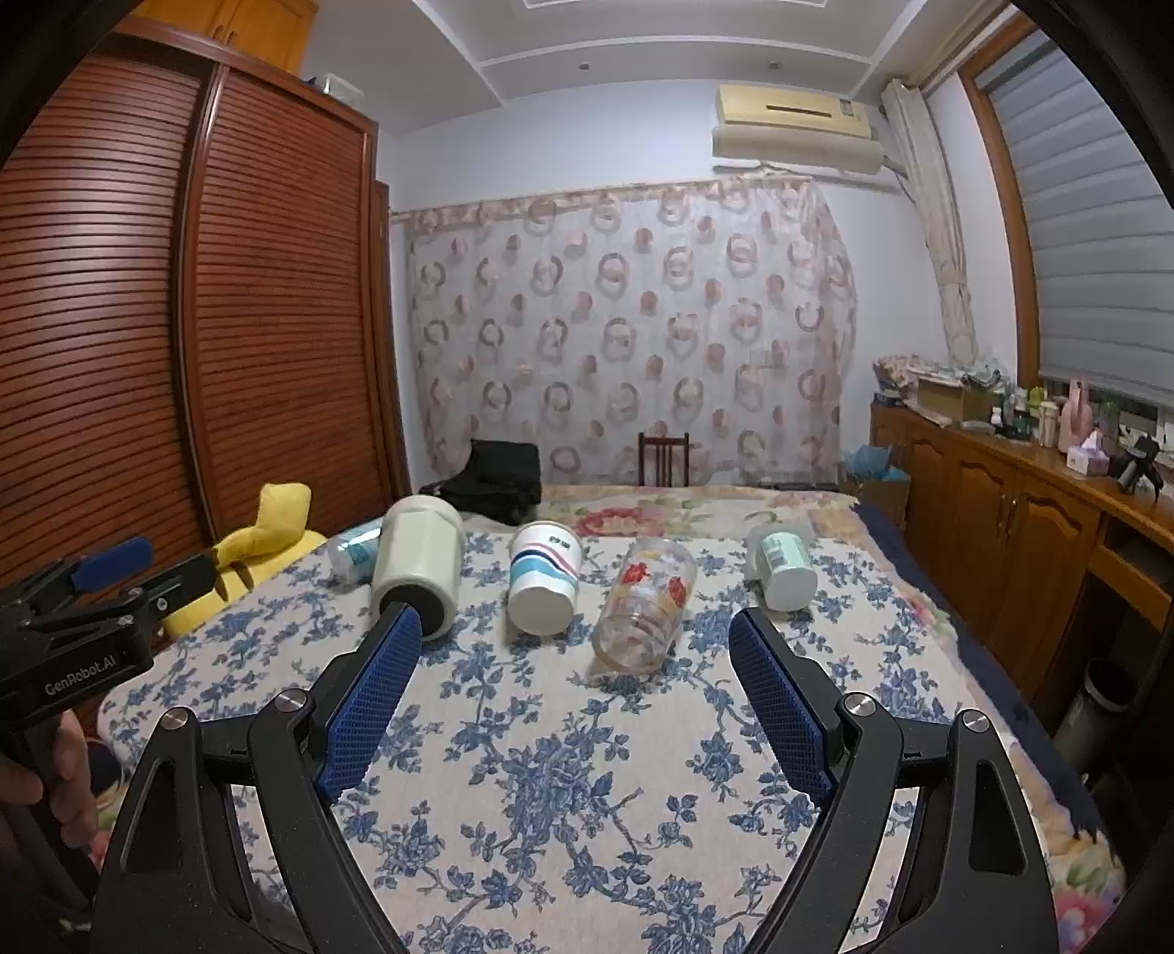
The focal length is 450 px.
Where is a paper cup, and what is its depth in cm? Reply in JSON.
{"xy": [544, 551], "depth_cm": 36.2}
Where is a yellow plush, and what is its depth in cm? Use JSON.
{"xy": [283, 511], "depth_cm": 68.6}
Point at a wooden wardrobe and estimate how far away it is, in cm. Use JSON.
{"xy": [221, 316], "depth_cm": 71.1}
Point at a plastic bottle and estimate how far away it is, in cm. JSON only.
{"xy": [352, 551], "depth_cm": 41.7}
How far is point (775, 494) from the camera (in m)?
1.38
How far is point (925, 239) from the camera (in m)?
1.52
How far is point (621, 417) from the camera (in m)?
2.15
